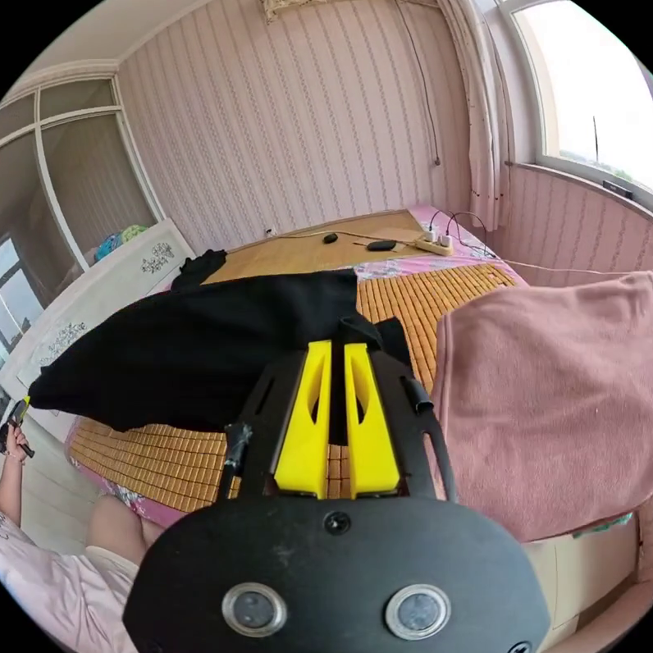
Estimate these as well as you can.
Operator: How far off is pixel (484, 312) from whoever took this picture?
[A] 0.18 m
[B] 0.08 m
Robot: A
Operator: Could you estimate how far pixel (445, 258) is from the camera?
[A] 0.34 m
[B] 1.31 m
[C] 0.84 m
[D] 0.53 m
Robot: C
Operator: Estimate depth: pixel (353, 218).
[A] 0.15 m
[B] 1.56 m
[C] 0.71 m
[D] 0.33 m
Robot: B
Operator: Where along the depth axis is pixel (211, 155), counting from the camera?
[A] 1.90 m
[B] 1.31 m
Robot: B
